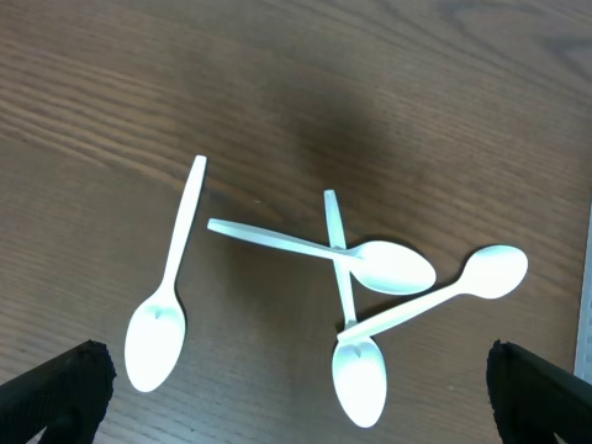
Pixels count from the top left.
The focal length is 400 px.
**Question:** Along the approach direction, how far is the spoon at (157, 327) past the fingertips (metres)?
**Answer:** Close to 0.136 m.

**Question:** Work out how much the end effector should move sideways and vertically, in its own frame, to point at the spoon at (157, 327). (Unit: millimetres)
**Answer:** You'd move 91 mm to the left and 107 mm down.

